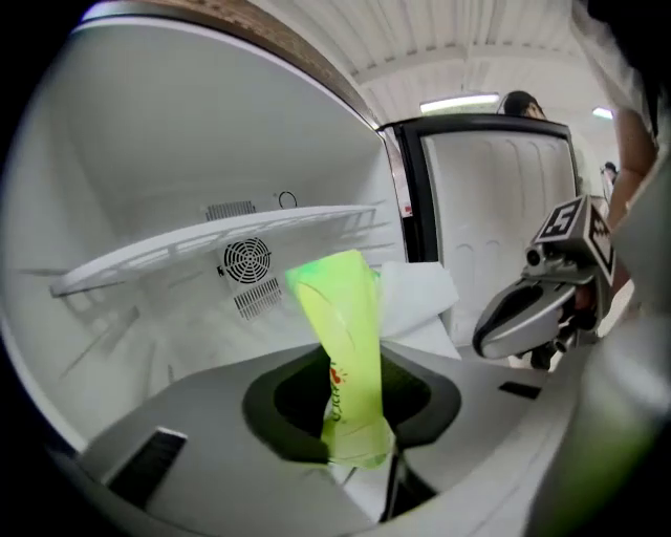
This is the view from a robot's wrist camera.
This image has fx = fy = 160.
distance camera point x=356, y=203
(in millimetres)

~301mm

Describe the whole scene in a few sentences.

A wide-angle camera looks past a grey and black gripper holding a bright green packet, towards a white fridge-like interior with a shelf and vents. Its door stands open, and on the right a person is holding another gripper with black and white markers on it. The ceiling above is white and has lights on it.

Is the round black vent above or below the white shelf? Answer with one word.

Below

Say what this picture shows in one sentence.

A gripper holds a bright green soft packet in front of the open white interior of what looks like a fridge.

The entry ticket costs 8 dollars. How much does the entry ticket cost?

The entry ticket costs 8 dollars.

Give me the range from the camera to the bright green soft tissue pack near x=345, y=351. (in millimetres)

~76mm

